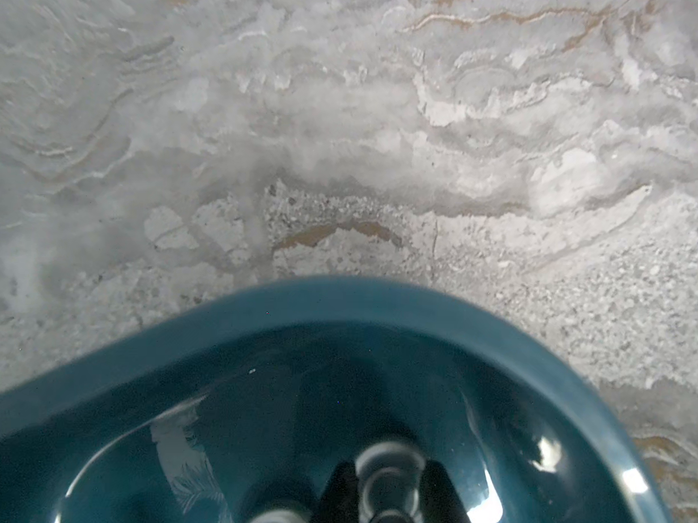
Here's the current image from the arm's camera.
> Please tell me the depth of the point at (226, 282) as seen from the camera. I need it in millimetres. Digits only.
119
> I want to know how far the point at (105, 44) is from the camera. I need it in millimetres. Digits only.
121
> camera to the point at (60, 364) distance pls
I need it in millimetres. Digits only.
124
